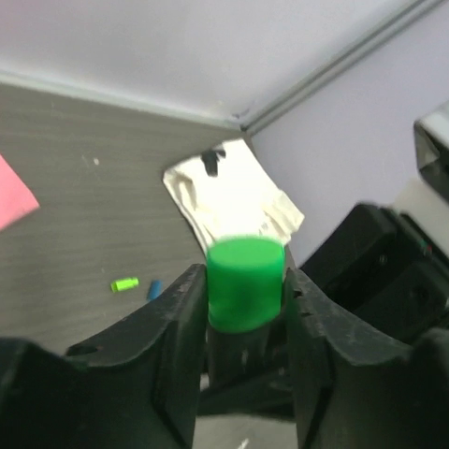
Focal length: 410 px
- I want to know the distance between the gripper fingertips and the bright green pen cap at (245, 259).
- Distance is 19 millimeters.
